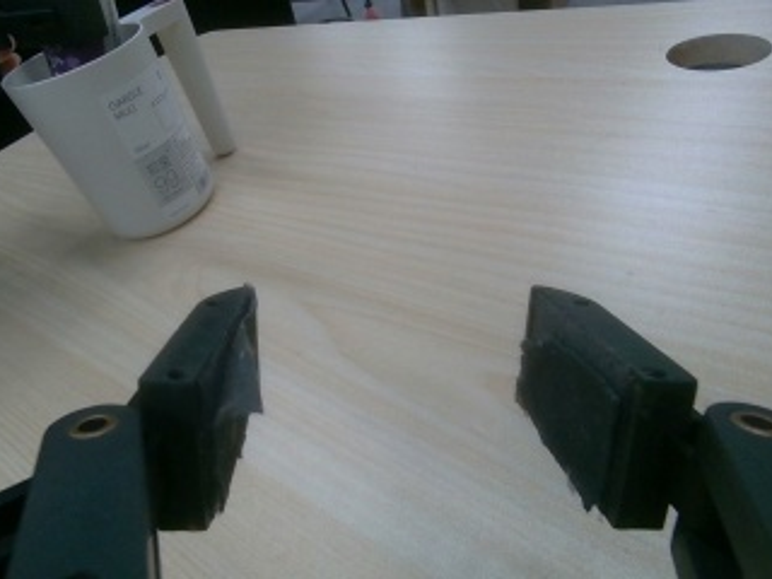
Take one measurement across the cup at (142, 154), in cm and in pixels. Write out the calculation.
Actual span ≈ 9.2 cm
Endpoints: (98, 58), (174, 224)
Apparent span = sqrt((174 - 98)^2 + (224 - 58)^2) = 183 px
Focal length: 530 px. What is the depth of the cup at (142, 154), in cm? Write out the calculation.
Distance from the camera = focal length * actual span / apparent span = 530 * 9.2 / 183 = 26.6 cm
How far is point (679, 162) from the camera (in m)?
0.235
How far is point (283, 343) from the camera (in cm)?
21.7
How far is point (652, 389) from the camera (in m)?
0.068
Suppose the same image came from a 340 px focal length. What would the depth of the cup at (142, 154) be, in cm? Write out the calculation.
Distance from the camera = focal length * actual span / apparent span = 340 * 9.2 / 183 = 17.1 cm
